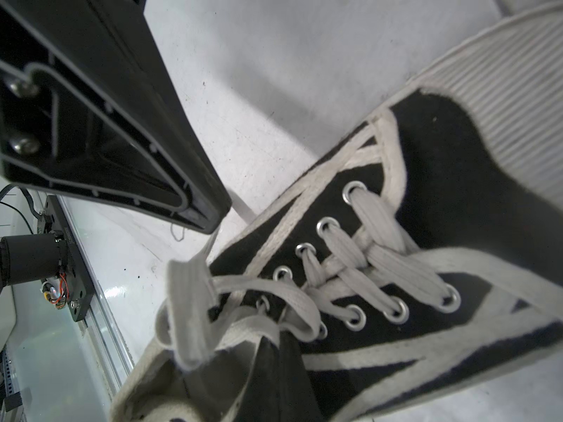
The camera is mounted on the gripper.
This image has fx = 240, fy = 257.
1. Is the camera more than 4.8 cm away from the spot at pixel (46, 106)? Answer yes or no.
yes
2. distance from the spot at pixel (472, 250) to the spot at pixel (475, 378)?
approximately 3.8 cm
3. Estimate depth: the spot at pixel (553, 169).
approximately 6.6 cm
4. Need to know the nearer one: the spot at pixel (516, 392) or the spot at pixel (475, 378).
the spot at pixel (475, 378)
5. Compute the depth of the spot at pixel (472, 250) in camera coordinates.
approximately 7.4 cm
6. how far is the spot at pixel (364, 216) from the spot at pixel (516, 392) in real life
approximately 9.6 cm
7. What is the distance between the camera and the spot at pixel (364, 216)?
approximately 8.4 cm
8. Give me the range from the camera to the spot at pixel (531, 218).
approximately 6.9 cm
